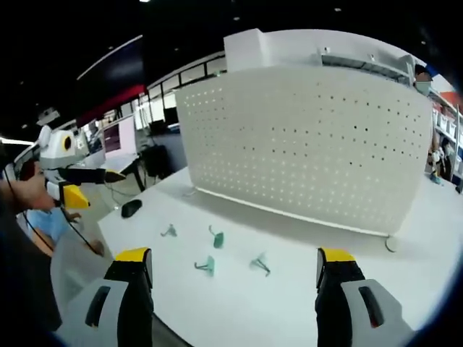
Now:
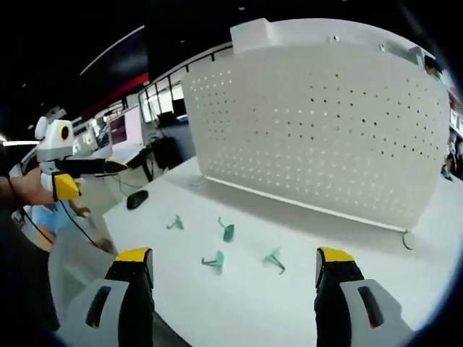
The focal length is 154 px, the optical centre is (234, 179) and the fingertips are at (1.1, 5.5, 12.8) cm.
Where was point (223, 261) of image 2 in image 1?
[214, 265]
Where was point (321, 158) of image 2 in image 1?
[303, 172]
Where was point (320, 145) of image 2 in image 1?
[302, 159]
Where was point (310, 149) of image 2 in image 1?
[294, 163]
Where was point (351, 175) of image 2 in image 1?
[331, 187]
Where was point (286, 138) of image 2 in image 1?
[273, 152]
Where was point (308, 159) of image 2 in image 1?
[291, 172]
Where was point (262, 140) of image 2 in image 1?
[251, 155]
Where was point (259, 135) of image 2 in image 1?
[248, 150]
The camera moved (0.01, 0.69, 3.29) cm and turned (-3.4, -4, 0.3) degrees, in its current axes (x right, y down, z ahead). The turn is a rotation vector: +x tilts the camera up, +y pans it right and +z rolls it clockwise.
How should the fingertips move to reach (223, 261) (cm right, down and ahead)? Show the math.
Same point in image 1: (214, 265)
Lens distortion: too large to triangulate
Depth ≈ 26.3 cm
Right of the camera ≈ -2.1 cm
Down from the camera ≈ 15.7 cm
Offset = (right, down, depth) − fingertips = (-2.1, 15.7, 26.3) − (1.1, 5.5, 12.8) = (-3.2, 10.2, 13.5) cm
Would closing now pinch that exact spot? no
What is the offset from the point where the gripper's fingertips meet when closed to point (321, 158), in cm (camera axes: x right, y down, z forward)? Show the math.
Same point in image 1: (303, 172)
Lens distortion: too large to triangulate
Depth ≈ 27.7 cm
Right of the camera ≈ 17.9 cm
Down from the camera ≈ -4.2 cm
Offset = (right, down, depth) − fingertips = (17.9, -4.2, 27.7) − (1.1, 5.5, 12.8) = (16.8, -9.7, 14.9) cm
Would closing now pinch that exact spot? no
